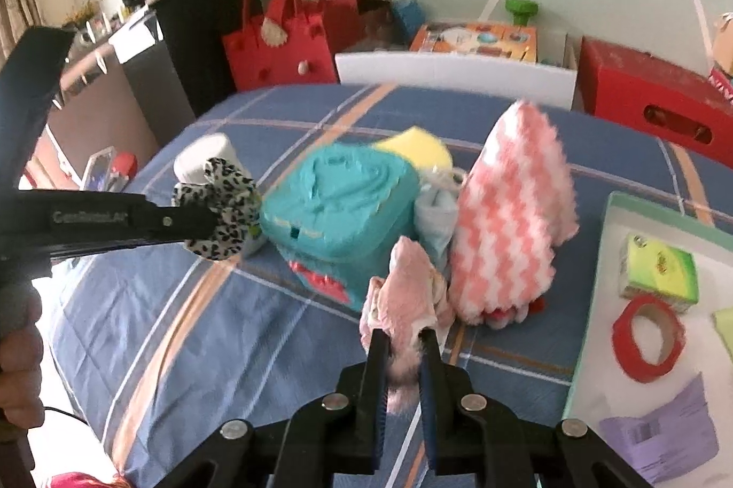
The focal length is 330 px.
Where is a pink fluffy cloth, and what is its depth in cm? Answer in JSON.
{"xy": [516, 200], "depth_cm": 18.9}
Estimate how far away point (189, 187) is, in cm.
16.0
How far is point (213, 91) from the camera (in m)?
0.60
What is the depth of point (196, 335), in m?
0.22
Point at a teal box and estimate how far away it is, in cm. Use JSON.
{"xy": [338, 214], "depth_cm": 16.4}
